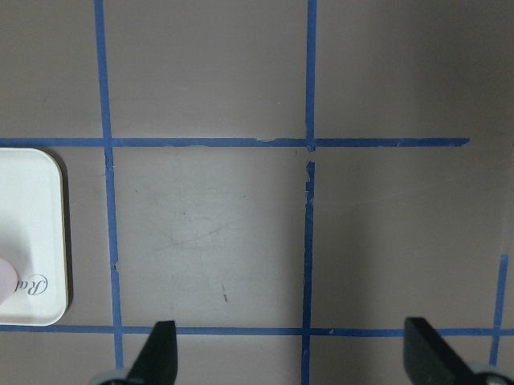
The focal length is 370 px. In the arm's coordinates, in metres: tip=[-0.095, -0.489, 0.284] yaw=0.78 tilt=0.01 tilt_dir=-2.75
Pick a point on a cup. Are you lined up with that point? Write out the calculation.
Cup: pixel (8, 273)
Going straight down, the gripper lands at: (273, 214)
Gap right in the picture ≈ -0.326 m
Gap up in the picture ≈ -0.066 m
Picture right, in the arm's axes = (cos(yaw), sin(yaw)) = (cos(0.78), sin(0.78)) = (0.711, 0.703)
Picture up, in the arm's axes = (-sin(yaw), cos(yaw)) = (-0.703, 0.711)
Move = gap right × picture right + gap up × picture up = -0.326 × (0.711, 0.703) + (-0.066) × (-0.703, 0.711) = (-0.185, -0.276) m
New position = tip + move = (-0.095, -0.489) + (-0.185, -0.276) = (-0.280, -0.765) m
Distance to move = √((-0.185)² + (-0.276)²) = 0.332 m
Lined up (within 0.02 m)? 0.332 ≥ 0.02, so no
